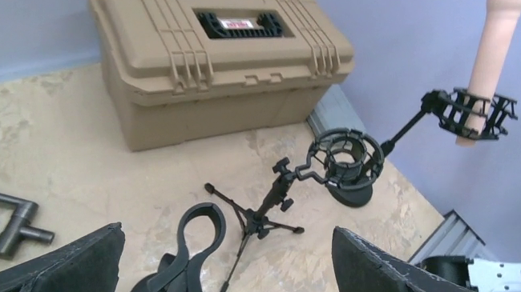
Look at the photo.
**Question:** With a reach of 18 centimetres from the fingertips, would the gripper be unable to touch the tan case @ (197, 86) without moving the arm? Write 1 for yes and 0 for no.
**Answer:** 1

**Question:** Which side of the gripper jaws is the tripod stand @ (256, 223) on in the image, right or left?
**Answer:** right

**Question:** To head to the tripod stand @ (256, 223), should the tan case @ (197, 86) move down or up in the image?
**Answer:** down

